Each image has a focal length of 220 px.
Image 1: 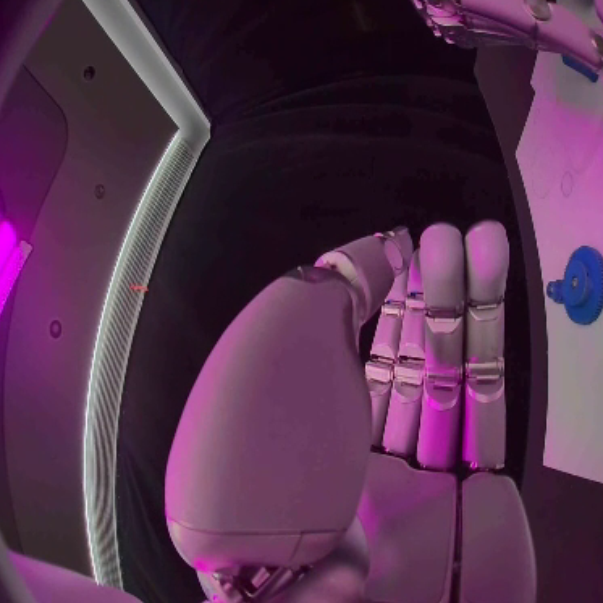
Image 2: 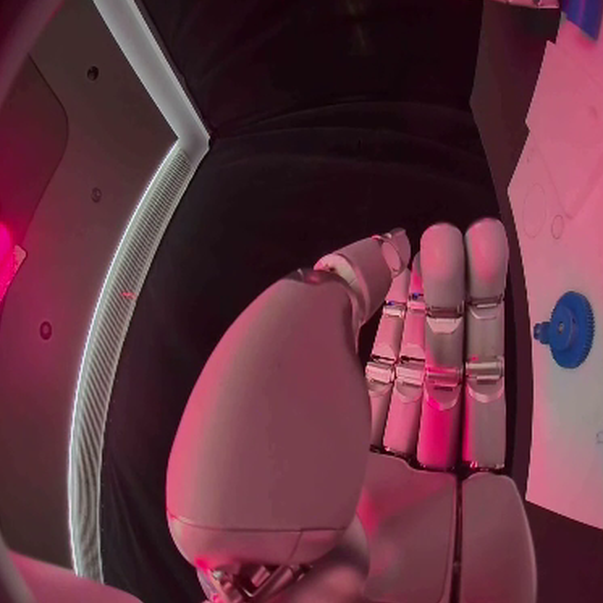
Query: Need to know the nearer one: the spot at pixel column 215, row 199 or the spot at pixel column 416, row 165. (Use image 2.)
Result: It looks like the spot at pixel column 416, row 165 is nearer.
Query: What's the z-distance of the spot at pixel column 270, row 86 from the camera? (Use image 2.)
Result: Looks like 47 inches.
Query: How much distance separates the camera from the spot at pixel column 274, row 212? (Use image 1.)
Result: Roughly 33 inches.
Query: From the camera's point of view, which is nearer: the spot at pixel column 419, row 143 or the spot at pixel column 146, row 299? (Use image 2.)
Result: The spot at pixel column 419, row 143 is in front.
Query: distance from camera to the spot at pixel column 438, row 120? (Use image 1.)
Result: Maybe 25 inches.
